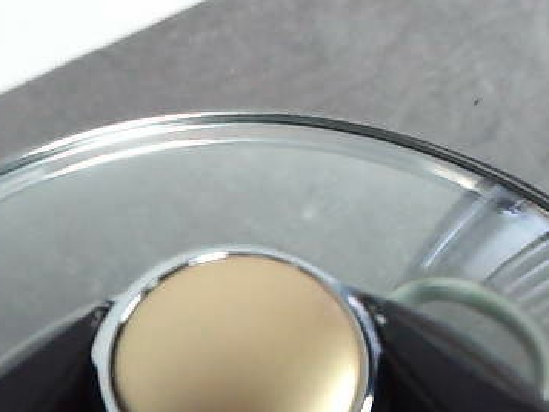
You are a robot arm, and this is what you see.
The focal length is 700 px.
- camera-to-spot at pixel (192, 239) minus camera-to-spot at pixel (43, 382) in inches? Round it. Just the number.
= 4
- Can you tell how much farther the camera is from the grey tabletop @ (474, 25) than from the spot at pixel (514, 132) in inches? Round it. Just the number.
= 4
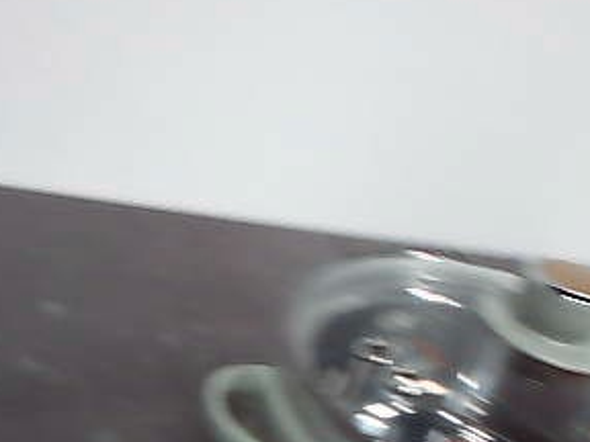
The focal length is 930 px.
- camera-to-spot at pixel (435, 123) minus camera-to-spot at pixel (181, 312) in inches? Round it. Just the number.
= 9
- Can you tell how much farther the camera is from the spot at pixel (78, 52) than from the spot at pixel (584, 385) in inches? Round it. Just the number.
= 14
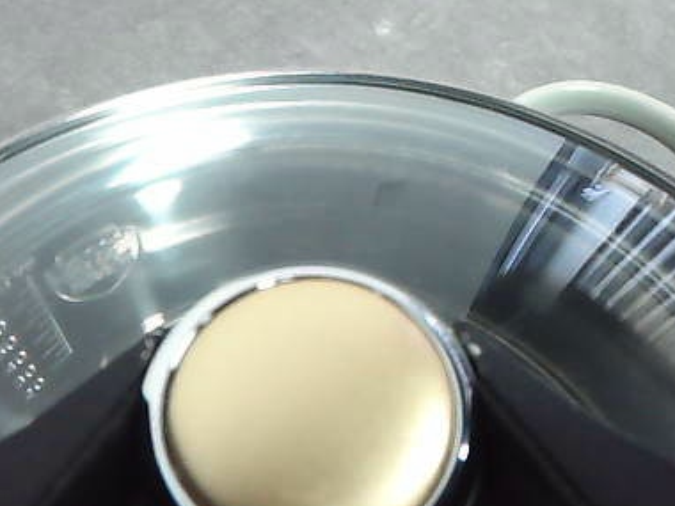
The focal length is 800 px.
- camera-to-spot at pixel (66, 190) minus camera-to-spot at pixel (166, 407) in inches? Round it. Just the number.
= 3
- Can you tell how much farther the camera is from the spot at pixel (615, 370) than from the spot at pixel (283, 288) in inches? Round it. Just the number.
= 3
